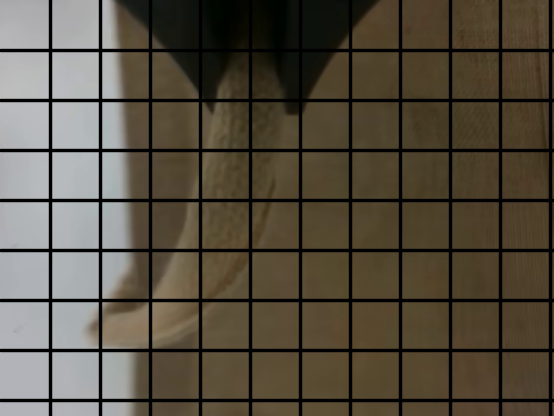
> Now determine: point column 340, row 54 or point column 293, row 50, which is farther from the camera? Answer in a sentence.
It would be point column 340, row 54.
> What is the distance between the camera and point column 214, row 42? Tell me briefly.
Looks like 9.0 cm.
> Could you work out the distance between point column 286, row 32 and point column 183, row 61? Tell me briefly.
About 2.0 cm apart.
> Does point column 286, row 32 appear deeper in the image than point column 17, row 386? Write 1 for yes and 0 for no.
0
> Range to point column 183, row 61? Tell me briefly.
Around 9.6 cm.
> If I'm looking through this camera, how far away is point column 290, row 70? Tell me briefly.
Estimated at 9.8 cm.
